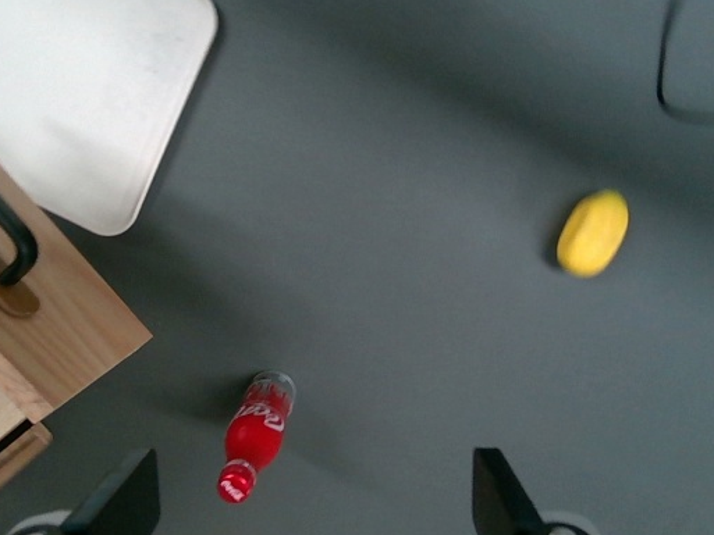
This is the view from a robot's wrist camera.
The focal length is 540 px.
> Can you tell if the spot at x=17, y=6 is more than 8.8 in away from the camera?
yes
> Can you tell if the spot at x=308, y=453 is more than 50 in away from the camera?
no
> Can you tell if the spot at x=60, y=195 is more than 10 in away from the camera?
yes
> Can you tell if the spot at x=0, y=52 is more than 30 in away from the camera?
no
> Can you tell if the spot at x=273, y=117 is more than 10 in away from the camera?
yes
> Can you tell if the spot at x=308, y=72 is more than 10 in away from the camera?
yes
